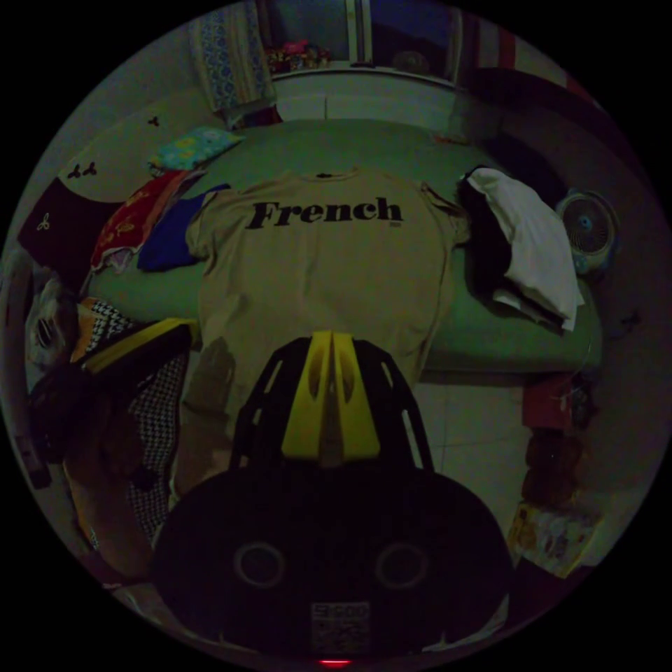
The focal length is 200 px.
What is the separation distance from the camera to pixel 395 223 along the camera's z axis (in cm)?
43.6

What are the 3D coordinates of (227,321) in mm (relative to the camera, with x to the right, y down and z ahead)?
(-229, -44, 376)

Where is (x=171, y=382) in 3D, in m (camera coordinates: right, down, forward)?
(-0.857, 0.208, 0.802)

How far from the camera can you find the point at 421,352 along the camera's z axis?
0.381 metres

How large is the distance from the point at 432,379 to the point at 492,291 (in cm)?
61.5

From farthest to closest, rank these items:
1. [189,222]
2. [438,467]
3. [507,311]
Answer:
1. [438,467]
2. [189,222]
3. [507,311]

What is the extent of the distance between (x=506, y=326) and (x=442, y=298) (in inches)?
7.41

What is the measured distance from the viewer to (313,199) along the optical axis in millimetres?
497

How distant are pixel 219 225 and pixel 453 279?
0.653 metres

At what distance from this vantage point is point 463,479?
0.701 m

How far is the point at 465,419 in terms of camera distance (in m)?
0.788

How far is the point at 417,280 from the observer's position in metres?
0.382

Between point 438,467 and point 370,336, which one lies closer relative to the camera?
point 370,336

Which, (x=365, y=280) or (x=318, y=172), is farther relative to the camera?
(x=318, y=172)

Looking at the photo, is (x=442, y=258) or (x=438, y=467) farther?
(x=438, y=467)

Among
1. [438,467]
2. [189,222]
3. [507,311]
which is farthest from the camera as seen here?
[438,467]

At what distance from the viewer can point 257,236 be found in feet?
1.520

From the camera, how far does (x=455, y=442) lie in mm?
764

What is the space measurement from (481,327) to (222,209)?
0.800m

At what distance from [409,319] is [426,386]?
23.92 inches

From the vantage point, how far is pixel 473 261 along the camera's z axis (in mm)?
360

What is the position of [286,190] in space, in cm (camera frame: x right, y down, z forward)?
(-16.2, -49.0, 51.9)

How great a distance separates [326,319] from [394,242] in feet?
0.813
